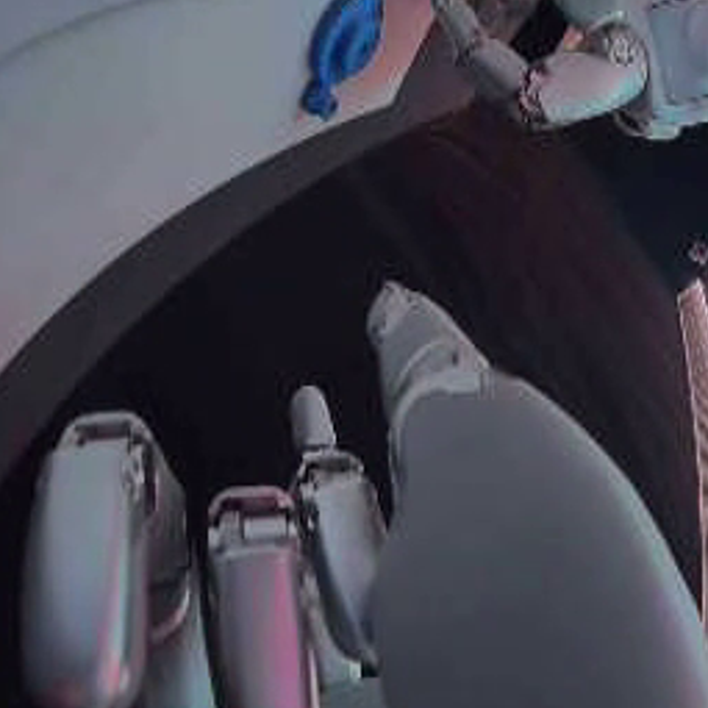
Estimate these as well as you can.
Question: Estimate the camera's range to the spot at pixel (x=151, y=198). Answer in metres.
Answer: 0.192 m

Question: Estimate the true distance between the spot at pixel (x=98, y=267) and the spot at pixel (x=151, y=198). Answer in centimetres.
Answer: 4.0 cm

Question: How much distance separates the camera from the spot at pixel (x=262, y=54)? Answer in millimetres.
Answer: 191 mm

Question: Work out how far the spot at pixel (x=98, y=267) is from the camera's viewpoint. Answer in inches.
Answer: 7.2 in

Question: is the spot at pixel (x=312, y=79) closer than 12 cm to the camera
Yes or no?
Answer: no

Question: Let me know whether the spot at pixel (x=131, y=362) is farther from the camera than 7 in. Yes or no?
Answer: yes

